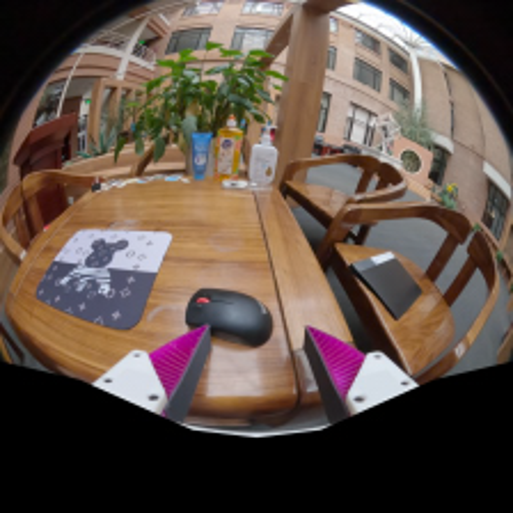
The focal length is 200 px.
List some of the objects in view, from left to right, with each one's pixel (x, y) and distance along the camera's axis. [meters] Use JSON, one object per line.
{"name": "bear print mouse pad", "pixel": [104, 278], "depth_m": 0.231}
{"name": "blue tube", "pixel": [200, 140], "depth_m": 0.543}
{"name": "yellow liquid bottle", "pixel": [227, 154], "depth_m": 0.568}
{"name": "black computer mouse", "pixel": [237, 317], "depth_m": 0.198}
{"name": "white pump bottle", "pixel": [264, 156], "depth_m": 0.587}
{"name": "wooden chair", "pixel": [324, 204], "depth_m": 1.030}
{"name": "black notebook", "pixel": [383, 275], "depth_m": 0.576}

